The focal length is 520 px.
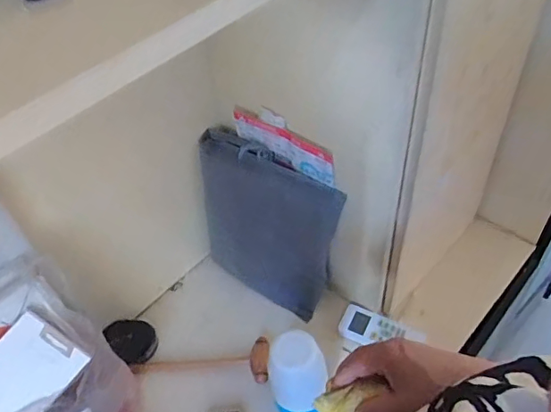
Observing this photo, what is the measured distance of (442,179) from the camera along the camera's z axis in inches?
28.97

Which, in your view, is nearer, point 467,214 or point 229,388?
point 229,388

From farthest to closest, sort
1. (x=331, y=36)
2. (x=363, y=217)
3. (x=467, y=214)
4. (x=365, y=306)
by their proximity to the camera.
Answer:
(x=467, y=214)
(x=365, y=306)
(x=363, y=217)
(x=331, y=36)

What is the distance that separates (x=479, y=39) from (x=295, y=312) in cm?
49.7

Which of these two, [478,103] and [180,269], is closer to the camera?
[478,103]

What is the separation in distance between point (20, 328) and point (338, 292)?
1.570ft

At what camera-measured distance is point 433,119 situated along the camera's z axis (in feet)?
1.99

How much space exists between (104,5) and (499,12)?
0.44 metres

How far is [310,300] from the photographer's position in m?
0.84

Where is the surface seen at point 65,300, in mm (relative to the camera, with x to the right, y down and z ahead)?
(-248, 112, 613)

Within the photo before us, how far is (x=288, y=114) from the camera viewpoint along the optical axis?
674mm

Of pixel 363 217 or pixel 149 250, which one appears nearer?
pixel 363 217

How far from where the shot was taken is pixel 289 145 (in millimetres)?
715

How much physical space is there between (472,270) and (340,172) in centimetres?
36.7

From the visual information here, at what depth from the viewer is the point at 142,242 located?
2.889ft

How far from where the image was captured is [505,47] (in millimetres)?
615

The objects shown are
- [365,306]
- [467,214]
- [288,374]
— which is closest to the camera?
[288,374]

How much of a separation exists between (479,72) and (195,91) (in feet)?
1.28

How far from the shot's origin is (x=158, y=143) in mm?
820

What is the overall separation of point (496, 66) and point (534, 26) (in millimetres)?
124

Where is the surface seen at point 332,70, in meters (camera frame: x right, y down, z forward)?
(0.059, -0.140, 0.549)

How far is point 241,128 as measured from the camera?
0.76 m

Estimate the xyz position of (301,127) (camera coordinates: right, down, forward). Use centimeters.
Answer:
(3.3, -10.1, 67.1)
